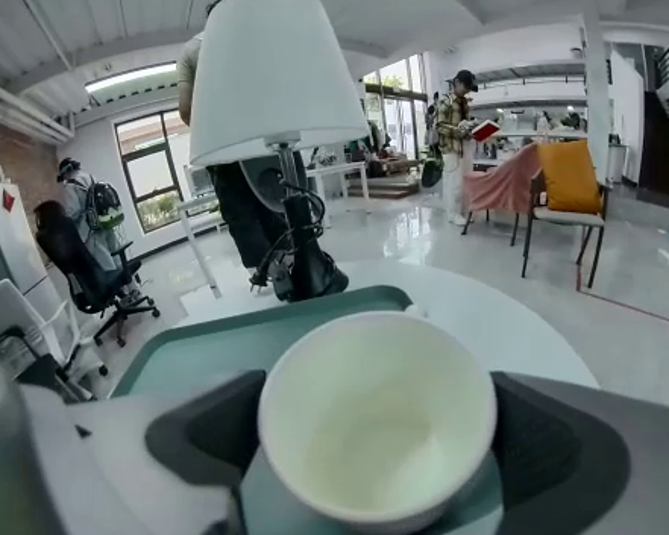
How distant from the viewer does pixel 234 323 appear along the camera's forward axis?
0.283m

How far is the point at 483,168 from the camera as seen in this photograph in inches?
101.60

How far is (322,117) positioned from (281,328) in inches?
8.80

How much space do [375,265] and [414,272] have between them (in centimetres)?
6.5

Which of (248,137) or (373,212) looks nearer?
(248,137)

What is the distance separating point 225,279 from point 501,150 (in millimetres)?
3712

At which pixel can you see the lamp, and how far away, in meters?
(273,75), 0.162 meters

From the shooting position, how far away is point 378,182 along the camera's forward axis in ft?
14.987

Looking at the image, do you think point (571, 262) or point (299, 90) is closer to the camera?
point (299, 90)

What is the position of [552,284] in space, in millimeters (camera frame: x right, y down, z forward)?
(1354, 117, 1058)

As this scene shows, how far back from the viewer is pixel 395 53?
10.096ft

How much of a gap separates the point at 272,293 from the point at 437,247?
1.838 m

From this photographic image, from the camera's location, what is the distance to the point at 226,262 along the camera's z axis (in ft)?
8.498

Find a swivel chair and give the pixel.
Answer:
(87, 258)

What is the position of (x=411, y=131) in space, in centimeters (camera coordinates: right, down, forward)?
(193.4, -356.7, 517.9)

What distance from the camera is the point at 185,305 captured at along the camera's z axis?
184.0cm

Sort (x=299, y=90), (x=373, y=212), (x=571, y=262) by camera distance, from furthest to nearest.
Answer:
1. (x=373, y=212)
2. (x=571, y=262)
3. (x=299, y=90)

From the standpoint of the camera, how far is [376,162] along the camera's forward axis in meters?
4.978

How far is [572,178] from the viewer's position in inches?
35.04
